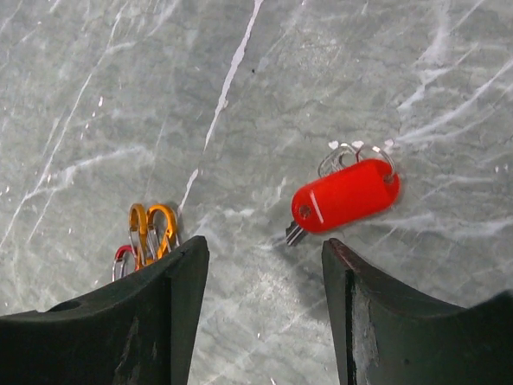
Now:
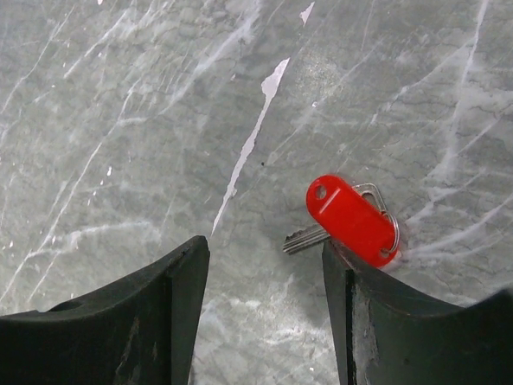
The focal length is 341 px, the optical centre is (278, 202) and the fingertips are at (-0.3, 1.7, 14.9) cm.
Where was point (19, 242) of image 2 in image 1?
[15, 186]
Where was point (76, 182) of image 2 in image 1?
[68, 117]
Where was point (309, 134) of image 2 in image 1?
[299, 34]
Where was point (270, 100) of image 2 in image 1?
[259, 5]
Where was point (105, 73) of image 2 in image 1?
[92, 2]
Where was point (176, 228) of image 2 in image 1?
[169, 149]
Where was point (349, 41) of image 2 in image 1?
out of view
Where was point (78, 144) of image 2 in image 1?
[68, 79]
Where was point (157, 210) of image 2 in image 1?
[150, 133]
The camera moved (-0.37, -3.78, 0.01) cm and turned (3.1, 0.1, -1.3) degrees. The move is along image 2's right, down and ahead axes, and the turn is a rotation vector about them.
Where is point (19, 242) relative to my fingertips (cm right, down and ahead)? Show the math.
In image 1: (15, 186)
Lens distortion: small
Without the rotation = (15, 186) rotated by (-3.1, -0.1, 1.3) degrees = (15, 198)
Disparity in y = 198 - 242 = -44 px
Pixels from centre = 198 - 202 = -4 px
Depth = (focal length * move down - pixels from centre * move ahead) / disparity = (341 * (-3.78) - (-4) * 0.01) / (-44) = (-1288.98 - (-0.04)) / (-44) = -1288.94 / (-44) = 29.3 cm
Right of the camera ~ -22.5 cm
Down from the camera ~ 3.5 cm
Offset = (right, down, depth) - fingertips = (-22.5, 3.5, 29.3) - (-0.3, 1.7, 14.9) = (-22.2, 1.8, 14.4) cm
Would closing now pinch that exact spot? no
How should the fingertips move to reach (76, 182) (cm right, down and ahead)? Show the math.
In image 1: (68, 117)
Lens distortion: small
Without the rotation = (68, 117) rotated by (-3.1, -0.1, 1.3) degrees = (72, 132)
Disparity in y = 132 - 182 = -50 px
Pixels from centre = 132 - 202 = -70 px
Depth = (focal length * move down - pixels from centre * move ahead) / disparity = (341 * (-3.78) - (-70) * 0.01) / (-50) = (-1288.98 - (-0.7)) / (-50) = -1288.28 / (-50) = 25.8 cm
Right of the camera = (x - centre x) * depth / focal length = (76 - 278) * 25.8 / 341 = -15.3 cm
Down from the camera = (y - centre y) * depth / focal length = (182 - 202) * 25.8 / 341 = -1.5 cm
Offset = (right, down, depth) - fingertips = (-15.3, -1.5, 25.8) - (-0.3, 1.7, 14.9) = (-15.0, -3.2, 10.9) cm
Would closing now pinch that exact spot? no
